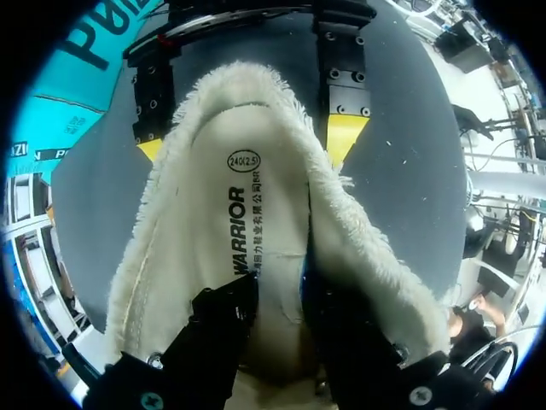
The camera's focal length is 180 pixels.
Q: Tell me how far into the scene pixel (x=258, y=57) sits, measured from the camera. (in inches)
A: 3.9 in
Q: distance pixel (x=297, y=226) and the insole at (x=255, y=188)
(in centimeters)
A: 3.0 cm
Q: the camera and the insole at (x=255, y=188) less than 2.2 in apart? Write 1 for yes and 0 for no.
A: 0
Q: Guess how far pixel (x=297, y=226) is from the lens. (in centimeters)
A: 9.6 cm
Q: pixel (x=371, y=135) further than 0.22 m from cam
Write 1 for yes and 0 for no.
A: 0
